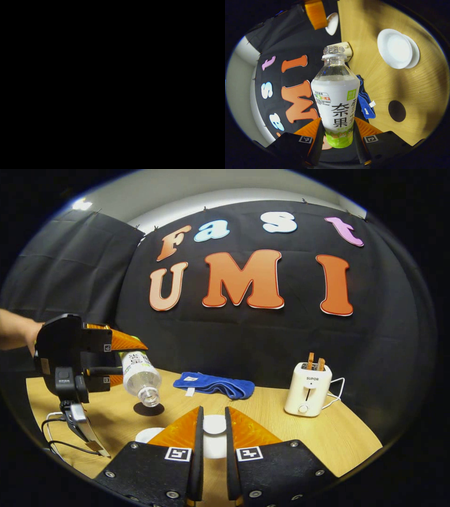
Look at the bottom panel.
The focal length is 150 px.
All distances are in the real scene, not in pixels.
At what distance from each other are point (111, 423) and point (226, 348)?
52.7 centimetres

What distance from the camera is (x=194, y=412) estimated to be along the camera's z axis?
0.129 meters

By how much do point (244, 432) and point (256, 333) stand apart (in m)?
0.508

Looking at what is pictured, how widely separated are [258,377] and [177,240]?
0.996m

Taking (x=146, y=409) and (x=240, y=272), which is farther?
(x=240, y=272)

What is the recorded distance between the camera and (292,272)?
0.495 m

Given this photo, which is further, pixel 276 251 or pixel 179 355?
pixel 179 355

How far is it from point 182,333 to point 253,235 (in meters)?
0.654

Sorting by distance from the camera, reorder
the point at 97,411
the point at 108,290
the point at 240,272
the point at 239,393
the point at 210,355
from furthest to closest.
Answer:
1. the point at 108,290
2. the point at 210,355
3. the point at 240,272
4. the point at 239,393
5. the point at 97,411

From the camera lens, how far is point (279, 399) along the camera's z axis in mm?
476

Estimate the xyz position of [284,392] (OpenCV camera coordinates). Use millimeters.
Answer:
(244, 249, 543)

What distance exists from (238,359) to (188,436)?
1.770ft

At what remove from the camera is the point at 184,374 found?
0.677 m

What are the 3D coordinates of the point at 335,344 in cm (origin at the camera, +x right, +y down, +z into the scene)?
(41.7, 2.3, 45.3)

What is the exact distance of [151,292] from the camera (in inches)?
30.63

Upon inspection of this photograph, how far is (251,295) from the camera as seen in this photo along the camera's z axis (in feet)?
1.865

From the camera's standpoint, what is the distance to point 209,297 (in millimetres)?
636

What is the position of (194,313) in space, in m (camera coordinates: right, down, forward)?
(-0.137, -0.126, 0.667)

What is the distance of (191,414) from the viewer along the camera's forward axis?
0.406ft

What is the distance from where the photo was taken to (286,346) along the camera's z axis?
53.9cm

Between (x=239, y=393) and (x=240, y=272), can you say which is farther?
(x=240, y=272)

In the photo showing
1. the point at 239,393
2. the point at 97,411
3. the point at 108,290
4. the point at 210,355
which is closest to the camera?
the point at 97,411

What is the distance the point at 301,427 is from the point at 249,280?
599 mm
